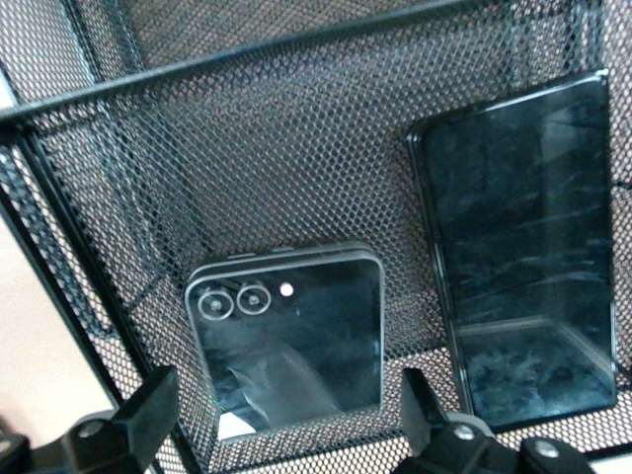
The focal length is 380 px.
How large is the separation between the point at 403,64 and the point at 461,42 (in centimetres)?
3.9

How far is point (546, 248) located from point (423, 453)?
0.101 m

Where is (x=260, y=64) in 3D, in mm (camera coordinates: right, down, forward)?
(-18, -53, 116)

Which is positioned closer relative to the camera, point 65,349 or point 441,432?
point 441,432

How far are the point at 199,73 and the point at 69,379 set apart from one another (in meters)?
0.330

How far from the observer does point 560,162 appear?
0.462ft

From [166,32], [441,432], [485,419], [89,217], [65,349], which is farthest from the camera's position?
[65,349]

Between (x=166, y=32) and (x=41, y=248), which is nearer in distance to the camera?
(x=41, y=248)

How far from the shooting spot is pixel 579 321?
6.51 inches

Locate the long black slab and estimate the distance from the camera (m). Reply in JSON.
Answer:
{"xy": [523, 247], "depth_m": 0.152}

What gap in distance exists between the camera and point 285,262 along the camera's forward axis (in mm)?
149

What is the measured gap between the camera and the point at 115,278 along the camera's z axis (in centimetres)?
16.5

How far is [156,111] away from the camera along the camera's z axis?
0.412 ft

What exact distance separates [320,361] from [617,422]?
151mm

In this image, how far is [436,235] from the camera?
0.492 ft

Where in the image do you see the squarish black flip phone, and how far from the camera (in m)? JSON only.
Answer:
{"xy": [286, 341], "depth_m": 0.160}

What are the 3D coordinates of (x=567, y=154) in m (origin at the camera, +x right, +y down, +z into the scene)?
(0.092, -0.031, 0.140)

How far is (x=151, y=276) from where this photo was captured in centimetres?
19.6

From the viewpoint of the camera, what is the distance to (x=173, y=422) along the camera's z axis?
145 mm
